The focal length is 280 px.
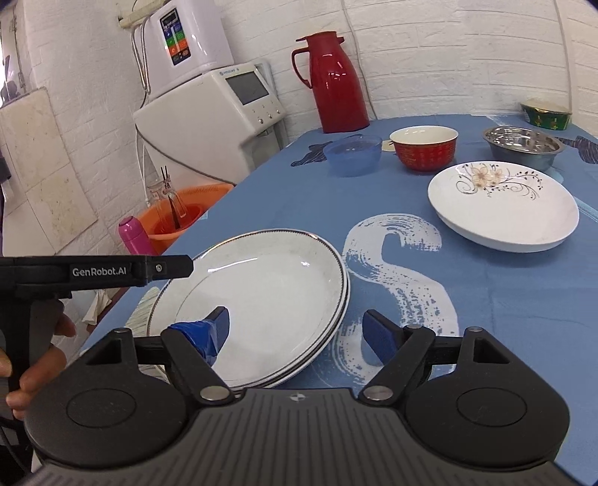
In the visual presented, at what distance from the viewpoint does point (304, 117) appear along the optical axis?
85.3 cm

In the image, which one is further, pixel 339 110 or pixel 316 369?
pixel 339 110

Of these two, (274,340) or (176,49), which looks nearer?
(274,340)

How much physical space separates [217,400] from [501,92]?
36.24 inches

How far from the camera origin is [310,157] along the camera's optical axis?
588mm

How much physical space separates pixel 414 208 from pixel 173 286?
0.279m

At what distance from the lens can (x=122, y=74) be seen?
30.38 inches

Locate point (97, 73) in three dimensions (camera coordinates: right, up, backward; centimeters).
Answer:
(-74.3, 63.0, -67.7)

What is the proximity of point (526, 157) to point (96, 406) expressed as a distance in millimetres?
457

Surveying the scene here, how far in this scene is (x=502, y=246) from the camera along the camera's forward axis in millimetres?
189

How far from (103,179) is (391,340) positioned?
3.365ft

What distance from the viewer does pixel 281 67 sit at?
770 millimetres

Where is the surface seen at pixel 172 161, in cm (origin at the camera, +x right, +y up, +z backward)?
(-43.0, 28.0, -84.8)

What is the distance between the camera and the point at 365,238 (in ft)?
0.965

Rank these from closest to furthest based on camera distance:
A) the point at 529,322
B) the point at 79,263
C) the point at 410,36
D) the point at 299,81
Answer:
the point at 79,263
the point at 529,322
the point at 410,36
the point at 299,81

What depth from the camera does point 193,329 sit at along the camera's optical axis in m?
0.096

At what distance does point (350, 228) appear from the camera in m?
0.319
